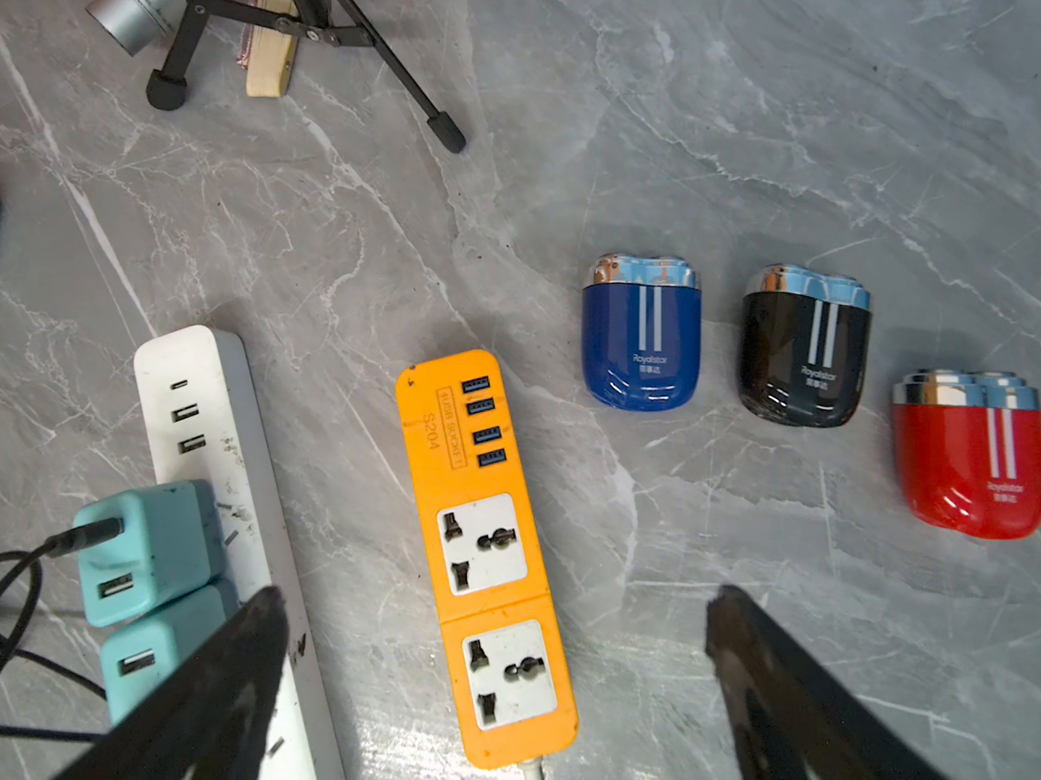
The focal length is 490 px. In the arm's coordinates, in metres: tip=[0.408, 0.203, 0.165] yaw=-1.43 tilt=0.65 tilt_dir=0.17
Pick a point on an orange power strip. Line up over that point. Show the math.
Orange power strip: at (479, 550)
Going straight down, the gripper lands at: (506, 515)
Gap right in the picture ≈ -0.012 m
Gap up in the picture ≈ -0.013 m
Picture right, in the arm's axes = (cos(yaw), sin(yaw)) = (cos(-1.43), sin(-1.43)) = (0.140, -0.990)
Picture up, in the arm's axes = (-sin(yaw), cos(yaw)) = (0.990, 0.140)
Move = gap right * picture right + gap up * picture up = -0.012 * (0.140, -0.990) + (-0.013) * (0.990, 0.140) = (-0.015, 0.010) m
Target = tip + move = (0.408, 0.203) + (-0.015, 0.010) = (0.393, 0.213) m
Length of the move = sqrt((-0.015)^2 + 0.010^2) = 0.018 m
Lined up already (within 0.02 m)? 0.018 < 0.02, so yes
